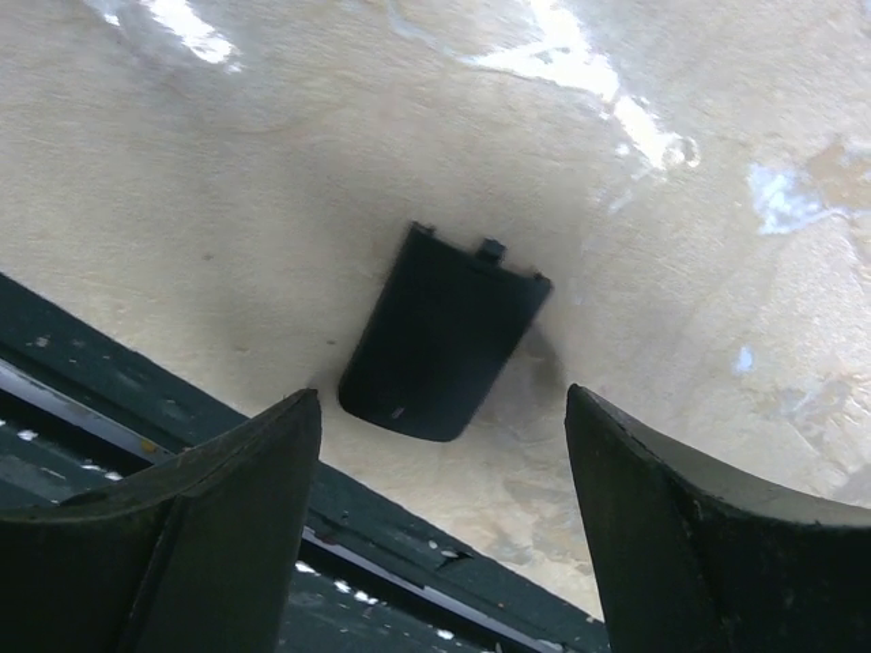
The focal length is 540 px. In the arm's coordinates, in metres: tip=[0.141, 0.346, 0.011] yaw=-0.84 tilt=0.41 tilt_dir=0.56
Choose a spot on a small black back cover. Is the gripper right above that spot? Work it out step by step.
Small black back cover: pixel (452, 316)
Spot straight below the gripper: (441, 399)
Offset right in the image ~ 0.003 m
Offset up in the image ~ 0.026 m
Image right, in the arm's axes = (cos(yaw), sin(yaw)) = (cos(-0.84), sin(-0.84)) = (0.667, -0.745)
Image up, in the arm's axes = (-sin(yaw), cos(yaw)) = (0.745, 0.667)
Move = offset right * image right + offset up * image up = 0.003 * (0.667, -0.745) + 0.026 * (0.745, 0.667) = (0.021, 0.015) m
Goal = tip + move = (0.141, 0.346) + (0.021, 0.015) = (0.162, 0.361) m
Distance to move = sqrt(0.021**2 + 0.015**2) = 0.026 m
Lined up (within 0.02 m)? 0.026 >= 0.02, so no
